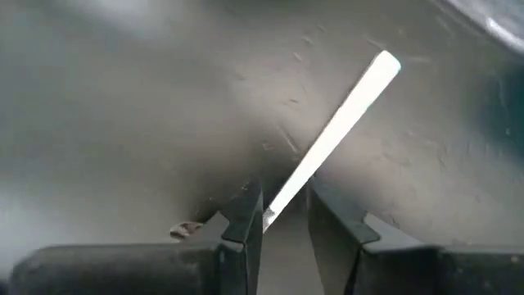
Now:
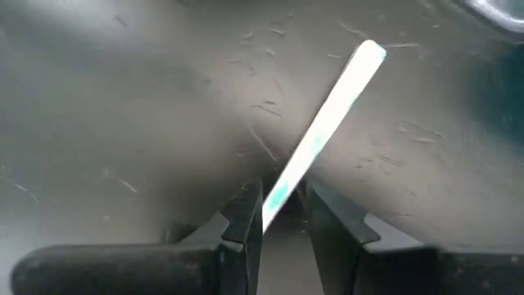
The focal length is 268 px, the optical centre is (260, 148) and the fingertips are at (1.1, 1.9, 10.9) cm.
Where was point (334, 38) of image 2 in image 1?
[356, 47]
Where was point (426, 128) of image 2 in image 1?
[433, 134]
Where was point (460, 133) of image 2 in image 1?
[463, 142]
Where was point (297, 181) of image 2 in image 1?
[309, 176]
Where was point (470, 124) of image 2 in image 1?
[473, 135]
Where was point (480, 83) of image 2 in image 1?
[485, 97]
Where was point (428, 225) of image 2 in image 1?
[424, 222]
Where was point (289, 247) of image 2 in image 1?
[293, 242]
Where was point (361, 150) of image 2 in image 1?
[371, 150]
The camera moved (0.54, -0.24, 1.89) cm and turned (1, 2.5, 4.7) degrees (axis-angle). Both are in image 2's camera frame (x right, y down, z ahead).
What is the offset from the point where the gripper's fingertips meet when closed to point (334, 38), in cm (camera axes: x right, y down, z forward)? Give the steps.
In image 1: (356, 47)
Lens distortion: small
Corrected for the turn = (356, 47) rotated by (-1, -2.5, -4.7) degrees = (334, 47)
Disparity in y = 47 - 38 = 9 px, too small to triangulate
Estimated depth ≈ 13.1 cm
Right of the camera = (x - centre x) * depth / focal length = (334 - 260) * 13.1 / 268 = 3.6 cm
Down from the camera = (y - centre y) * depth / focal length = (38 - 148) * 13.1 / 268 = -5.4 cm
Offset = (right, down, depth) - fingertips = (3.6, -5.4, 13.1) - (1.1, 1.9, 10.9) = (2.5, -7.3, 2.2) cm
Would the fingertips close on that exact spot? no
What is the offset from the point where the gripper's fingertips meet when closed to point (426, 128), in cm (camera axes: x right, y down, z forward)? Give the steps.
In image 1: (433, 134)
Lens distortion: small
Corrected for the turn = (433, 134) rotated by (-1, -2.5, -4.7) degrees = (415, 126)
Disparity in x = 415 - 426 = -11 px
Pixels from centre = 415 - 260 = 155 px
Depth = (focal length * move right - pixels from centre * move ahead) / disparity = (268 * 0.54 - 155 * 1.89) / (-11) = (144.72 - 292.95) / (-11) = -148.23 / (-11) = 13.5 cm
Right of the camera = (x - centre x) * depth / focal length = (426 - 260) * 13.5 / 268 = 8.4 cm
Down from the camera = (y - centre y) * depth / focal length = (128 - 148) * 13.5 / 268 = -1.0 cm
Offset = (right, down, depth) - fingertips = (8.4, -1.0, 13.5) - (1.1, 1.9, 10.9) = (7.3, -2.9, 2.6) cm
Would the fingertips close on that exact spot? no
